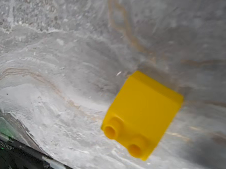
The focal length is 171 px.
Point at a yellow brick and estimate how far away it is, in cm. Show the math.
Pixel: (142, 114)
Opposite edges: (121, 144), (160, 82)
Span in pixels = √((160 − 121)² + (144 − 82)²) = 73 px
Actual span ≈ 4.0 cm
Depth = focal length × actual span ÷ span in pixels = 171 × 4.0 ÷ 73 = 9.4 cm
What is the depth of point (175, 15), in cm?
8.6
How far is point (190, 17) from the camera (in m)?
0.083
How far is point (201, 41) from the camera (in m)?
0.084
